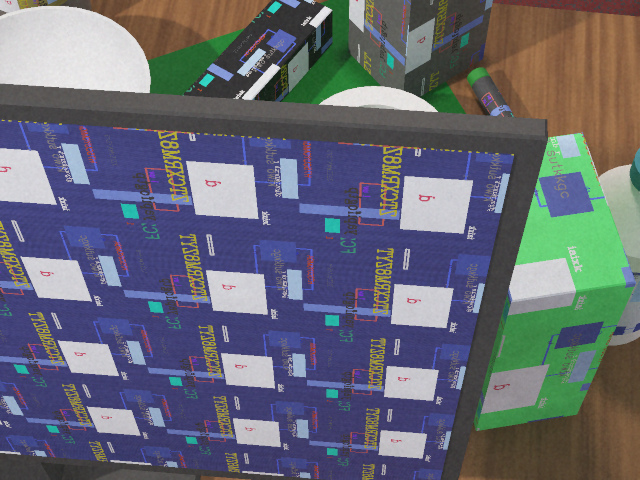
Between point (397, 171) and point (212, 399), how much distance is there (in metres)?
0.207

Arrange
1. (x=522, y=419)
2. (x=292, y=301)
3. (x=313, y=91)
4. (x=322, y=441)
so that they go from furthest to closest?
(x=313, y=91) → (x=522, y=419) → (x=322, y=441) → (x=292, y=301)

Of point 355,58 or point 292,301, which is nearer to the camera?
point 292,301

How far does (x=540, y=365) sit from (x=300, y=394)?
193 mm

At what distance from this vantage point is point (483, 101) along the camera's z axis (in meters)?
0.861

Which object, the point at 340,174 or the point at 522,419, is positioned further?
the point at 522,419

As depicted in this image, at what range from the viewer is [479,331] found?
462mm

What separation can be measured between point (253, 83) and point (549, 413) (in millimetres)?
307

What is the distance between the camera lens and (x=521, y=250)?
608 millimetres

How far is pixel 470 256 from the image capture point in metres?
0.413

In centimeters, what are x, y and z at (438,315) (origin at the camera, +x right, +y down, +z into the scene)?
(4.5, 2.9, 45.3)

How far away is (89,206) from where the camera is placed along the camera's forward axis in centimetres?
40.7

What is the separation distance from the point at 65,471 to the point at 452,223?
0.405 m

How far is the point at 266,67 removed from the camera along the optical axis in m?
0.843

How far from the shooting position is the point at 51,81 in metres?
0.879

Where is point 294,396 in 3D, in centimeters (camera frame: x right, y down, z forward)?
(-1.1, 7.0, 53.0)

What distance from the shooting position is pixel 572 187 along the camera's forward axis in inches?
24.74

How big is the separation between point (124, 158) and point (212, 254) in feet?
0.203

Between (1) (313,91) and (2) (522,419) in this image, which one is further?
(1) (313,91)

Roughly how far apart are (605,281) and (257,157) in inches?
11.13

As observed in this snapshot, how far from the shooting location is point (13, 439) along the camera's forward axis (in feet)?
1.997

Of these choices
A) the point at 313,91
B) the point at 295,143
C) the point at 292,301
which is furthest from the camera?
the point at 313,91

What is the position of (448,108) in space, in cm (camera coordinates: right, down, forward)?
(9.5, -9.7, 87.1)
